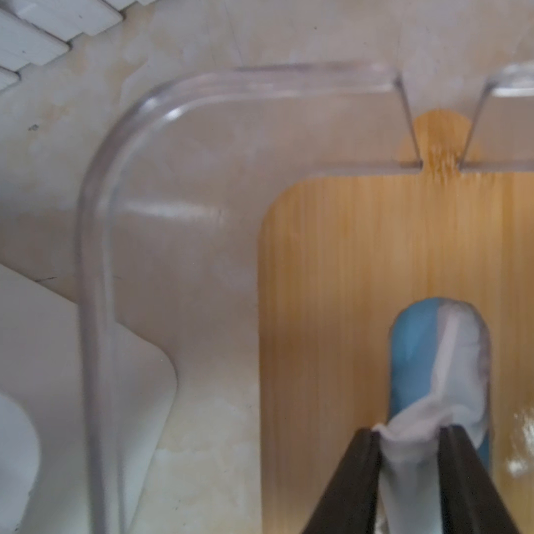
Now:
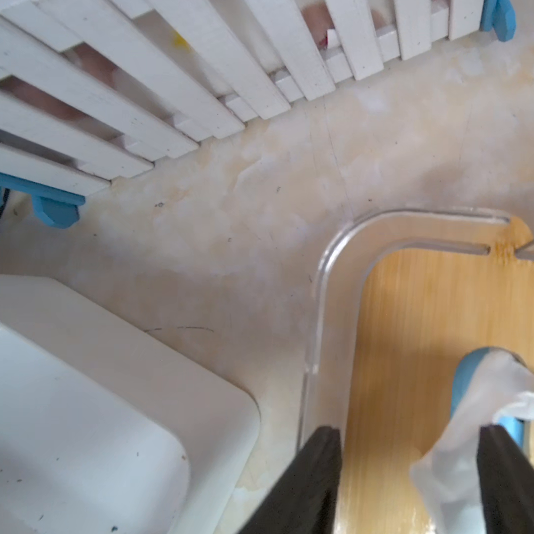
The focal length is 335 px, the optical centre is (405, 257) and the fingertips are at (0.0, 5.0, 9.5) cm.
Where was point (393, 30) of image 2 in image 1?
out of view
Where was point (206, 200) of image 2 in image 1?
[88, 119]
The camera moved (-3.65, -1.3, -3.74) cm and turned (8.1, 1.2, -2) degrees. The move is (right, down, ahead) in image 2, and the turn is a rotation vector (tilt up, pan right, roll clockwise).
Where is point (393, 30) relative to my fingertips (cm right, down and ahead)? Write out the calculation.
In image 1: out of view, so can't triangulate
Estimated depth ≈ 18.2 cm
Right of the camera ≈ -0.7 cm
Down from the camera ≈ -11.6 cm
From the fingertips = (right, down, depth) − fingertips = (-0.7, -11.6, 18.2) − (0.0, 5.0, 9.5) = (-0.7, -16.6, 8.7) cm
Would the fingertips close on that exact spot? no
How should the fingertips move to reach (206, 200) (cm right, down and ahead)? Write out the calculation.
In image 1: (88, 119)
Lens distortion: small
Corrected for the turn = (88, 119) rotated by (-8.1, -1.2, 2) degrees = (95, 159)
Disparity in x = 95 − 206 = -111 px
Pixels from centre = 95 − 405 = -310 px
Depth = (focal length × move right − pixels from centre × move ahead) / disparity = (335 × (-3.65) − (-310) × (-3.74)) / (-111) = (-1222.75 − 1159.4) / (-111) = -2382.15 / (-111) = 21.5 cm
Right of the camera ≈ -12.8 cm
Down from the camera ≈ -3.4 cm
From the fingertips = (right, down, depth) − fingertips = (-12.8, -3.4, 21.5) − (0.0, 5.0, 9.5) = (-12.8, -8.4, 12.0) cm
Would the fingertips close on that exact spot? no
